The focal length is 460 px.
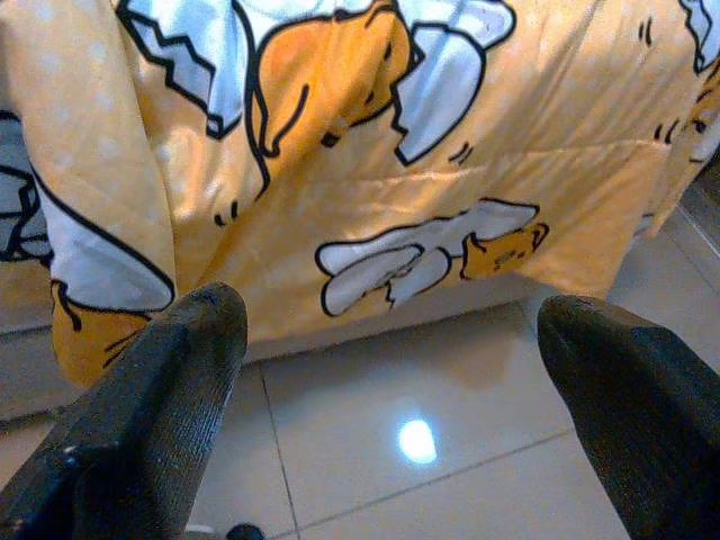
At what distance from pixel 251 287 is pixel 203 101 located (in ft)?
0.657

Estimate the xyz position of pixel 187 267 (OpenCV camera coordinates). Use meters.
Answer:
(-0.143, 0.000, 0.379)

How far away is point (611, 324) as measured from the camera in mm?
79

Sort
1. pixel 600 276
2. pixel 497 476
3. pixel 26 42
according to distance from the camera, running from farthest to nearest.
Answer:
1. pixel 497 476
2. pixel 600 276
3. pixel 26 42

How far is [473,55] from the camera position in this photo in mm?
380

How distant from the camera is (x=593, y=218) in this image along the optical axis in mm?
590

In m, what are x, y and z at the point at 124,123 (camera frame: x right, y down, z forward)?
(-0.150, -0.093, 0.292)

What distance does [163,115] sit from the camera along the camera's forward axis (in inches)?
12.70

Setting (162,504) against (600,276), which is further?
(600,276)

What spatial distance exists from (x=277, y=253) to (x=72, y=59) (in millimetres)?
232

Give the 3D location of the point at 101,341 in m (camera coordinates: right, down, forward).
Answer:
(-0.208, 0.060, 0.369)

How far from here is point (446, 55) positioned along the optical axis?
37.1 cm

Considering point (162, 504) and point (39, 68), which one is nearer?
point (162, 504)

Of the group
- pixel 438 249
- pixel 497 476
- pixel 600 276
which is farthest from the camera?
pixel 497 476

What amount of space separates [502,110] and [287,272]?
260 millimetres

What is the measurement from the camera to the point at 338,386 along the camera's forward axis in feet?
2.680

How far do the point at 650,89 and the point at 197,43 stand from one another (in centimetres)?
44.4

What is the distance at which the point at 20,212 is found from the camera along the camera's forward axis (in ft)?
1.078

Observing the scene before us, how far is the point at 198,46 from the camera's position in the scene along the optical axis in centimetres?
31.5

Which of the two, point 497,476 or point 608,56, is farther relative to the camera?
point 497,476

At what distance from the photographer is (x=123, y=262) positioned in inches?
12.73

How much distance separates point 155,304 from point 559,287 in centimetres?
54.7

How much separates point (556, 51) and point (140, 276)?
0.398m
